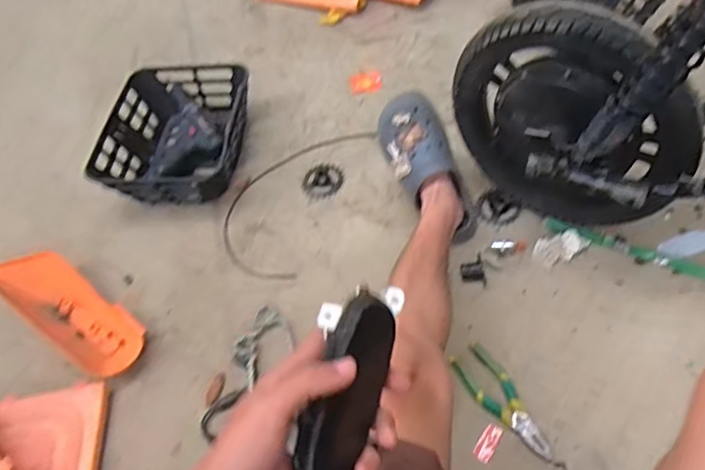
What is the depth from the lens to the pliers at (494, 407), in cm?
80.9
